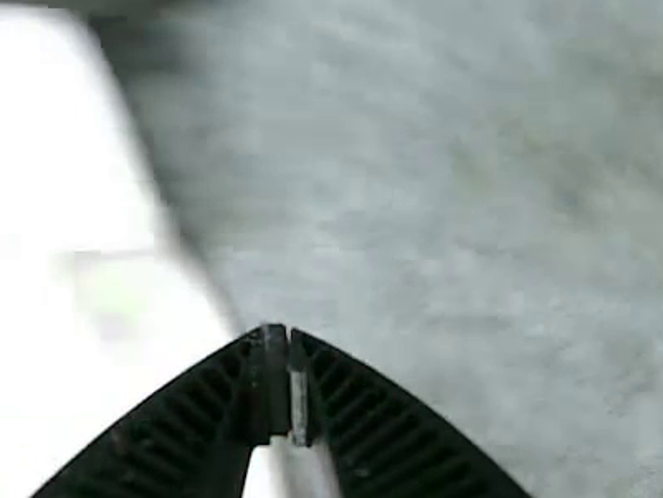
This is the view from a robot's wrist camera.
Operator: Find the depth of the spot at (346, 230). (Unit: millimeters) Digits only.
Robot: 190
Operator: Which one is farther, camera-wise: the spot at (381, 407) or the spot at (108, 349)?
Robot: spot at (108, 349)
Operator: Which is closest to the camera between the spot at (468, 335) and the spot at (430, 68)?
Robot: spot at (430, 68)
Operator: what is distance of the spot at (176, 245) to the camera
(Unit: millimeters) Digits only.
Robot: 191
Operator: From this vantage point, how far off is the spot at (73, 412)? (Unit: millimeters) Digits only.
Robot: 207
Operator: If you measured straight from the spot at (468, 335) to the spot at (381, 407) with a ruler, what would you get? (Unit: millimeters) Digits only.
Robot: 98
